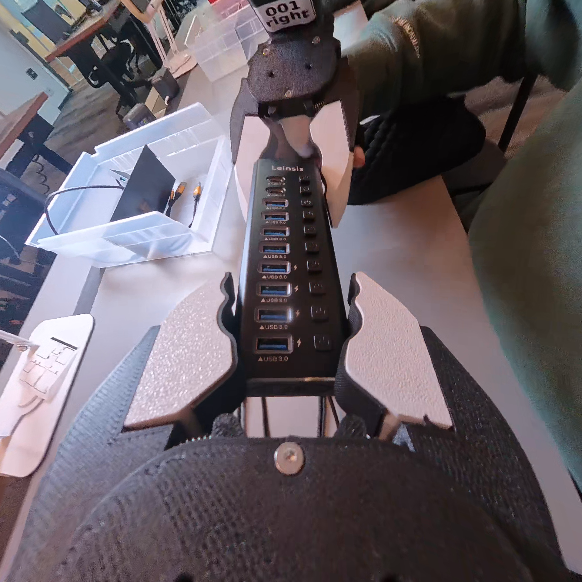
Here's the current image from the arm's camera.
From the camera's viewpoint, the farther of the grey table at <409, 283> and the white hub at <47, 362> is the white hub.
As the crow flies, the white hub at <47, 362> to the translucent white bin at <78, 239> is 20.8 centimeters.
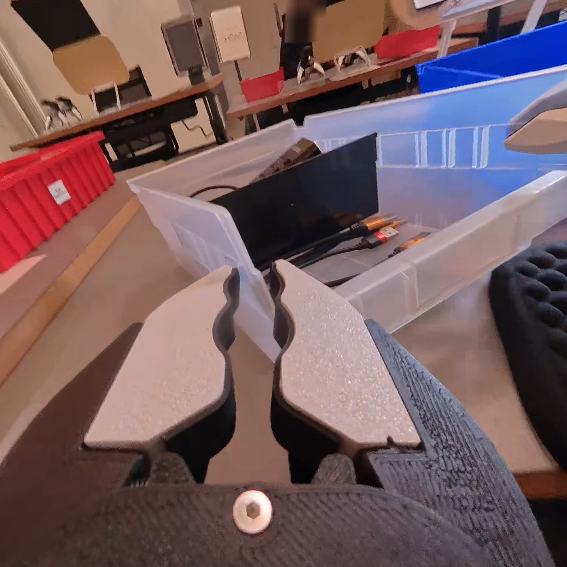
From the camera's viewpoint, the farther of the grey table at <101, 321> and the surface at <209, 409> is the grey table at <101, 321>.
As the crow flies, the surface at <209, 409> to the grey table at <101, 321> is 30.4 centimeters.
